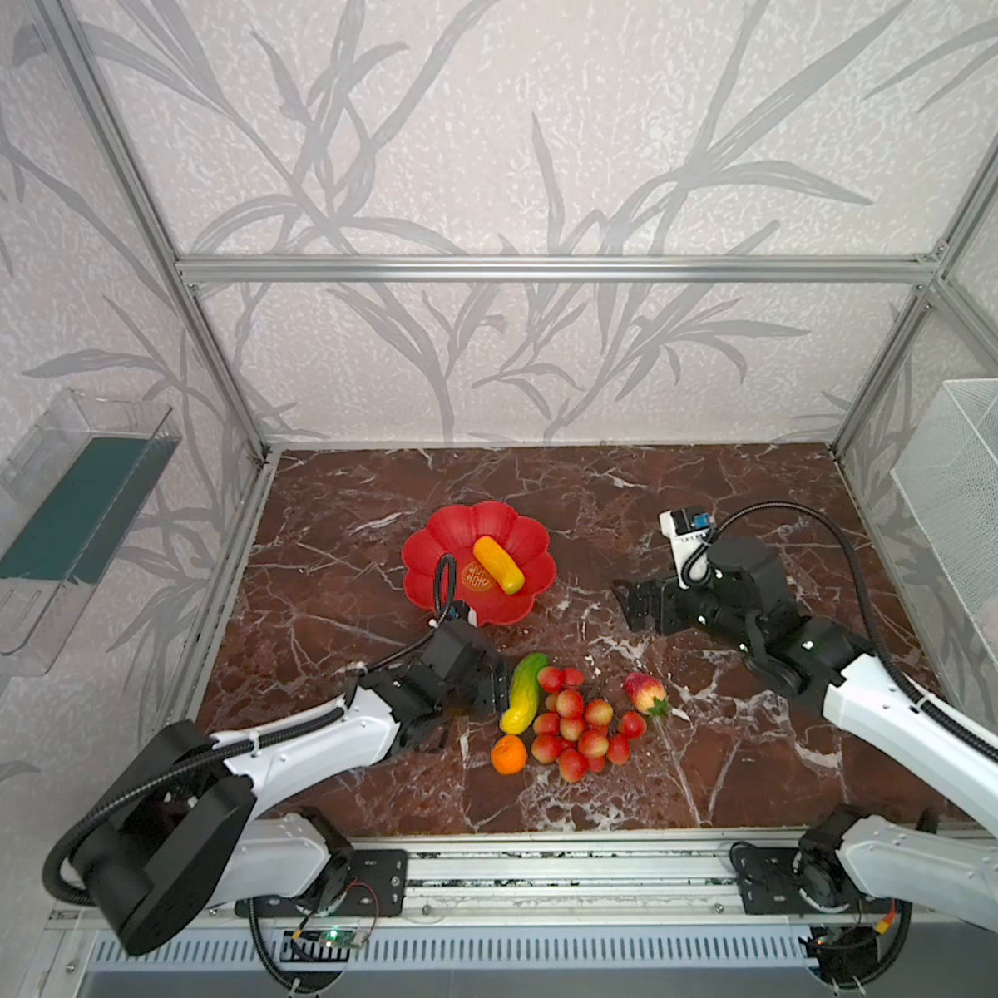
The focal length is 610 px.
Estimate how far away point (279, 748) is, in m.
0.495
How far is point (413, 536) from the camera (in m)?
1.041
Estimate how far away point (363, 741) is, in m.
0.575
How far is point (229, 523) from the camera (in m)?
1.175
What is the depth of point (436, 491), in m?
1.170
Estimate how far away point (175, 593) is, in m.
1.002
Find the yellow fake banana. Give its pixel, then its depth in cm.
(486, 550), 103.4 cm
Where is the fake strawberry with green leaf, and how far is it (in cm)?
(647, 694), 87.0 cm
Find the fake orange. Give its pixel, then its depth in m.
(508, 754), 0.816 m
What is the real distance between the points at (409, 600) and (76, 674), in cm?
43.5
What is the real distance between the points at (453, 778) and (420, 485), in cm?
54.4
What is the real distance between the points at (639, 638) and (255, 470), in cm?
84.3
